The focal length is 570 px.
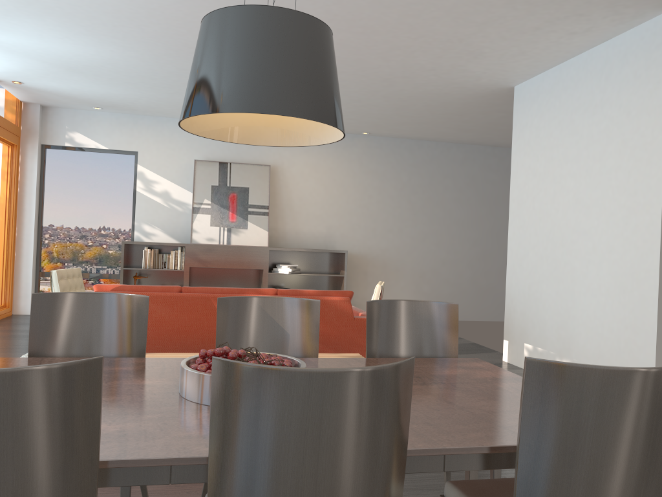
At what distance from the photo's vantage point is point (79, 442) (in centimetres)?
118

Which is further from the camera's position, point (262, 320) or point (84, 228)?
point (84, 228)

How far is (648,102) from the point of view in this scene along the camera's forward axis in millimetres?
4579

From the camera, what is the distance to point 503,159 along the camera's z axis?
34.1ft

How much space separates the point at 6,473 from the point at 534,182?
5833mm

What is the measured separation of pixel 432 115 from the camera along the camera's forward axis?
26.8ft

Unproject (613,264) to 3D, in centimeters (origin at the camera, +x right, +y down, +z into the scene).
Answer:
(240, 18, 487)

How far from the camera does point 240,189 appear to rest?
916 centimetres

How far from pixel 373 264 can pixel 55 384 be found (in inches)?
348

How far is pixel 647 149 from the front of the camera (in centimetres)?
456

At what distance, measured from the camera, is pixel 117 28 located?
532 centimetres

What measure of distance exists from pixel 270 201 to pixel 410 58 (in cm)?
426

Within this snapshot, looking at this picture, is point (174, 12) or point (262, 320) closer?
point (262, 320)

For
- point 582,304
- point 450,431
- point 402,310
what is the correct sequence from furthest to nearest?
point 582,304
point 402,310
point 450,431

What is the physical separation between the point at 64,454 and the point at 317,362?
4.68 ft

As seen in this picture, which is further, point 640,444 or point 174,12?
point 174,12

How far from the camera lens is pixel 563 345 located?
550cm

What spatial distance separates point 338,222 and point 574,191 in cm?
481

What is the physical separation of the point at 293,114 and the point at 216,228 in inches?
293

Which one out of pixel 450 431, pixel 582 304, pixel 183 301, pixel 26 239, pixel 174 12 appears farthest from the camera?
pixel 26 239

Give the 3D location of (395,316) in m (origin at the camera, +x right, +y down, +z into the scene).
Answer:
(0.33, 0.36, 2.87)

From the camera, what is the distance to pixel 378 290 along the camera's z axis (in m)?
6.24

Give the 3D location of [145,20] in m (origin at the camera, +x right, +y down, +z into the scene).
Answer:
(-1.65, -1.98, 5.08)
